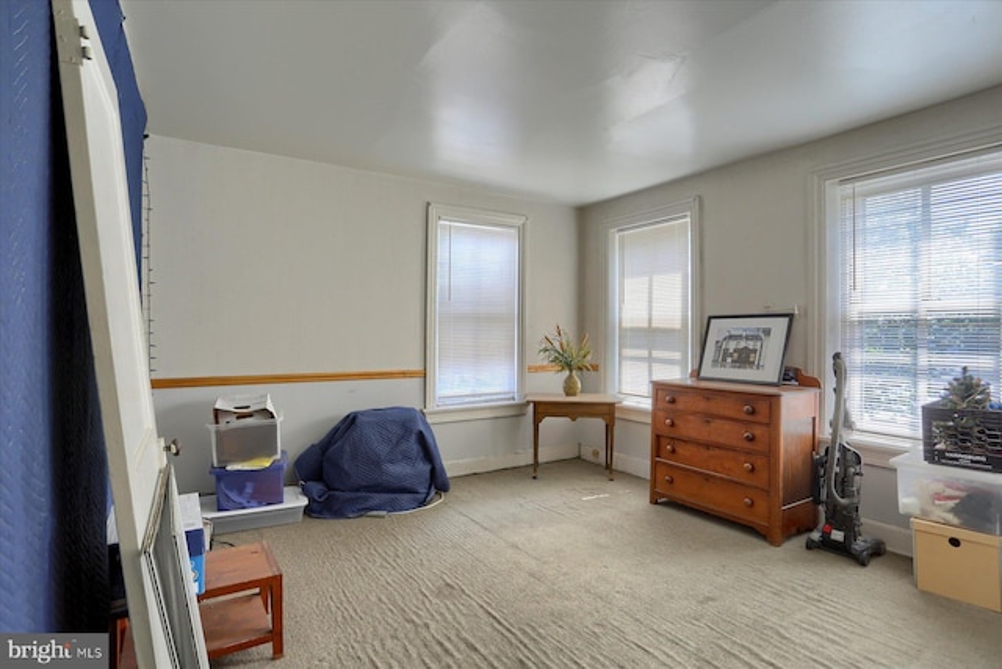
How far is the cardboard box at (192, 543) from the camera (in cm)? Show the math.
Edge pixels: (187, 493), (204, 592)
Real span ~ 33.8 cm
Span in pixels = sqrt((204 - 187)**2 + (592 - 493)**2) = 100 px
Focal length ~ 540 px
Distance from the camera = focal length * real span / span in pixels = 540 * 33.8 / 100 = 182.5 cm
